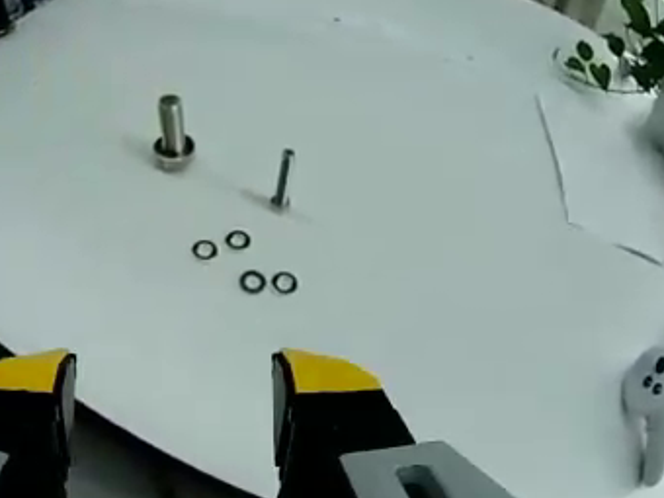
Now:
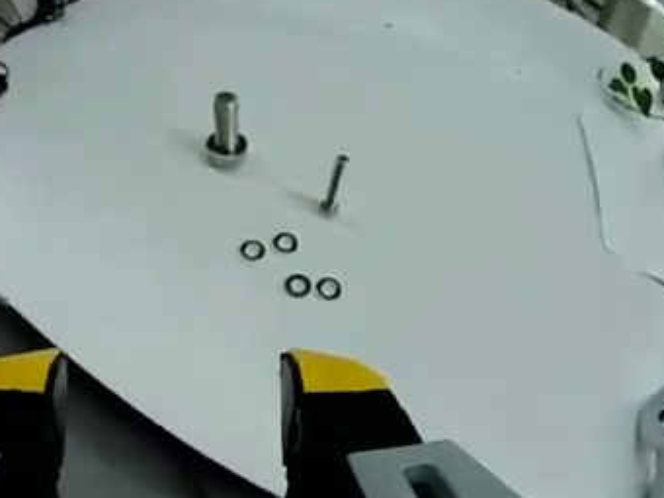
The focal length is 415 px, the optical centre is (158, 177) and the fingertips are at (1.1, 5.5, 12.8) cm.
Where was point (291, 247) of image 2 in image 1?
[244, 243]
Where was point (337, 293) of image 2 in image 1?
[293, 287]
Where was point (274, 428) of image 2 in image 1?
[264, 430]
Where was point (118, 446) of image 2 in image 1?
[85, 453]
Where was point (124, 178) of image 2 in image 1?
[74, 187]
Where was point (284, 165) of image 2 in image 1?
[232, 163]
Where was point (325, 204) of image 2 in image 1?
[275, 199]
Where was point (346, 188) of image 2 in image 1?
[295, 182]
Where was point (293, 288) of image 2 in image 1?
[248, 284]
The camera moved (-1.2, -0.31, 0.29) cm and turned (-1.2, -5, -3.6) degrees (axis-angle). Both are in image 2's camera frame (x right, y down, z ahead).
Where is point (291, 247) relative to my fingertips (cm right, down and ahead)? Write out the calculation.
Match in image 1: (244, 243)
Lens distortion: too large to triangulate
Depth ~ 30.0 cm
Right of the camera ~ 10.1 cm
Down from the camera ~ 5.3 cm
From the fingertips = (right, down, depth) - fingertips = (10.1, 5.3, 30.0) - (1.1, 5.5, 12.8) = (9.0, -0.2, 17.2) cm
If I closed now, would that point be between the fingertips? no
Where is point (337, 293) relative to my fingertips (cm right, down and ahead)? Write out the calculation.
Match in image 1: (293, 287)
Lens distortion: too large to triangulate
Depth ~ 26.9 cm
Right of the camera ~ 12.8 cm
Down from the camera ~ 8.4 cm
From the fingertips = (right, down, depth) - fingertips = (12.8, 8.4, 26.9) - (1.1, 5.5, 12.8) = (11.7, 2.9, 14.1) cm
If I closed now, would that point be between the fingertips? no
